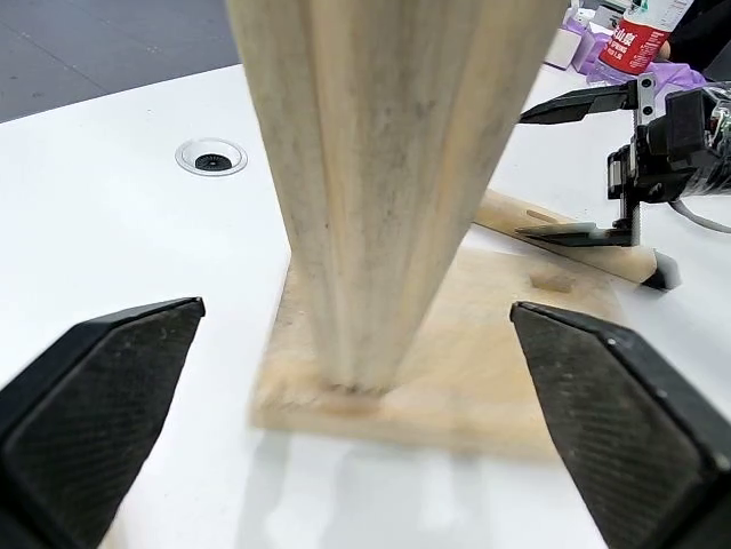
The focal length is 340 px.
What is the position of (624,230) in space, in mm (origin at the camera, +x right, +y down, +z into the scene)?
(212, -51, 284)

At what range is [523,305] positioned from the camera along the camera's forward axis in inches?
3.66

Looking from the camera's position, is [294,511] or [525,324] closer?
[525,324]

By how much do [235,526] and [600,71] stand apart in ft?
3.101

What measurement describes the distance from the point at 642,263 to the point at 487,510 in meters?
0.267

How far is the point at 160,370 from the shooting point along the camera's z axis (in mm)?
79

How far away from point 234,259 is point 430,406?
174mm

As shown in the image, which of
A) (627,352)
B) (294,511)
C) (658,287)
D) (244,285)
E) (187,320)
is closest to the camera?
(627,352)

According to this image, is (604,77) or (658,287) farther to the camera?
(604,77)

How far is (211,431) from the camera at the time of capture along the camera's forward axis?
180 millimetres

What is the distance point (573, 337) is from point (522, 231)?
0.278 metres

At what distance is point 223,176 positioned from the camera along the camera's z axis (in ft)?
1.034

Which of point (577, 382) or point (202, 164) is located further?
point (202, 164)

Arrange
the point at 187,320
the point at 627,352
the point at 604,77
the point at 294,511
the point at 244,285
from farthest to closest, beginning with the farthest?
1. the point at 604,77
2. the point at 244,285
3. the point at 294,511
4. the point at 187,320
5. the point at 627,352

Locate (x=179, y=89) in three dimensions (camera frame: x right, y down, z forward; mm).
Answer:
(-209, -228, 390)

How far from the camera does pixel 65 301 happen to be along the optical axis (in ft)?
0.692

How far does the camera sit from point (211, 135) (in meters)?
0.351

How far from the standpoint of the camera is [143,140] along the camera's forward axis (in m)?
0.322

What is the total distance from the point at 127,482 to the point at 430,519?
153mm

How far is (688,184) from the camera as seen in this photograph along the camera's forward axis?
0.810 ft

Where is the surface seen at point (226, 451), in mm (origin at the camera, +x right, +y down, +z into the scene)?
(-70, 81, 176)

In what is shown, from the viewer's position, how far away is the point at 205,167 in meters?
0.318

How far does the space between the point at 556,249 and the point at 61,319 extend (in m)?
0.382
